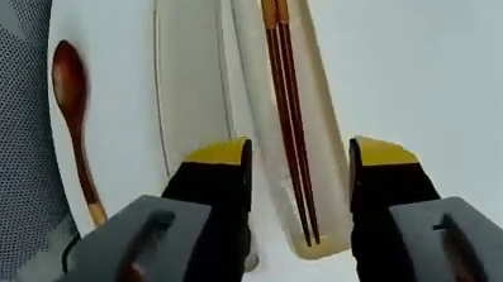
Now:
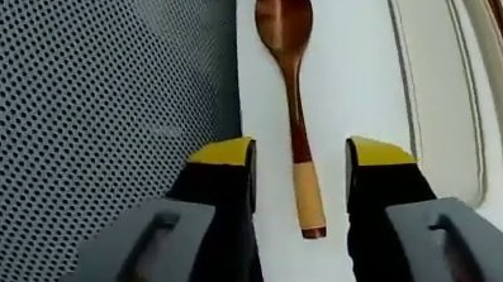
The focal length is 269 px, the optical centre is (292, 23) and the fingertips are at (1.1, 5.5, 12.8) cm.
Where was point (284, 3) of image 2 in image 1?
[63, 73]
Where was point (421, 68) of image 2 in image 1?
[178, 140]
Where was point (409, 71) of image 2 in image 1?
[166, 146]
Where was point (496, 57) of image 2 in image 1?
[268, 133]
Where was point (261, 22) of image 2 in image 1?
[53, 88]
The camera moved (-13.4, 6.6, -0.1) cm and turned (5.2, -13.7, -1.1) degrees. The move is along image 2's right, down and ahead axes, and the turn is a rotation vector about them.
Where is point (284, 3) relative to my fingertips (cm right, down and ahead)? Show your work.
Match in image 1: (63, 73)
Lens distortion: too large to triangulate
Depth by eye ≈ 18.6 cm
Right of the camera = (x - centre x) * depth / focal length = (284 - 292) * 18.6 / 269 = -0.6 cm
Down from the camera = (y - centre y) * depth / focal length = (3 - 23) * 18.6 / 269 = -1.4 cm
From the fingertips = (right, down, depth) - fingertips = (-0.6, -1.4, 18.6) - (1.1, 5.5, 12.8) = (-1.7, -6.9, 5.8) cm
Between the fingers? no
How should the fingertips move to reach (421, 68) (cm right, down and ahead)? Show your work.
Match in image 1: (178, 140)
Lens distortion: too large to triangulate
Depth by eye ≈ 17.3 cm
Right of the camera ≈ 9.1 cm
Down from the camera ≈ 3.3 cm
From the fingertips = (right, down, depth) - fingertips = (9.1, 3.3, 17.3) - (1.1, 5.5, 12.8) = (8.0, -2.2, 4.5) cm
Between the fingers? no
